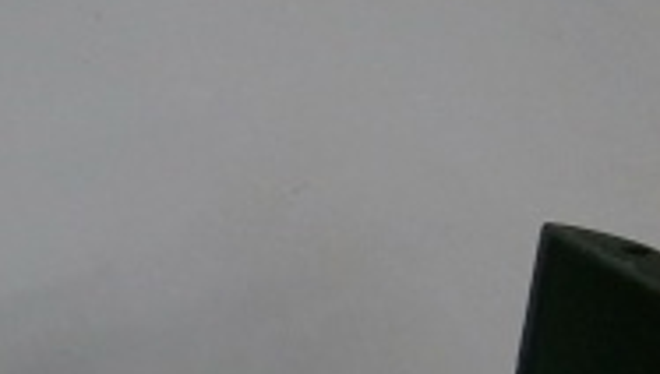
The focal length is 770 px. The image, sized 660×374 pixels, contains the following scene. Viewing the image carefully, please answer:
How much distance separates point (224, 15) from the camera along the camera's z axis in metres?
0.227

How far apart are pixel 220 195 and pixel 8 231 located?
51mm

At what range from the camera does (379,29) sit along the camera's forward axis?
0.242 m

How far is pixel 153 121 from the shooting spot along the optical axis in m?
0.195

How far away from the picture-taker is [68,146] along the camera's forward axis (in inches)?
7.16

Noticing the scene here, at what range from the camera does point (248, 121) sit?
0.204 m

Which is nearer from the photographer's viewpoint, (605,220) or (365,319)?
(365,319)

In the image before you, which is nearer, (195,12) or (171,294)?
(171,294)

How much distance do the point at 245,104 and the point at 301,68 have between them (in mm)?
23

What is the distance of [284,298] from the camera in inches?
6.81

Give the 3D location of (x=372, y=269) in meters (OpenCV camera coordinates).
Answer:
(0.009, 0.020, 0.185)

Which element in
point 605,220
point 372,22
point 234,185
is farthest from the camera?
point 372,22

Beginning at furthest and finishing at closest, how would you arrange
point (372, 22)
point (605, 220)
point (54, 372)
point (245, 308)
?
point (372, 22)
point (605, 220)
point (245, 308)
point (54, 372)

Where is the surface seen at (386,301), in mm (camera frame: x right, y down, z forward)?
(12, 27, 181)

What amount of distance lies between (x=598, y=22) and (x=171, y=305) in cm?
17.8

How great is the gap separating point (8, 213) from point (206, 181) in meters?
0.048

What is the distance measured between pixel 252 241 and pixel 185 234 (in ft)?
0.052

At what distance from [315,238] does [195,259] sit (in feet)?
0.099

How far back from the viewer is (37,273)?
15.8cm

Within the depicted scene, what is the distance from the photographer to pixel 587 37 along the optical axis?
10.49 inches

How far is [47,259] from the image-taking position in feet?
0.528

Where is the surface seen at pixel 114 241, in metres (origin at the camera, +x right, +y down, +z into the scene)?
(-0.049, 0.012, 0.169)

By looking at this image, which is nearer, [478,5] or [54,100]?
[54,100]
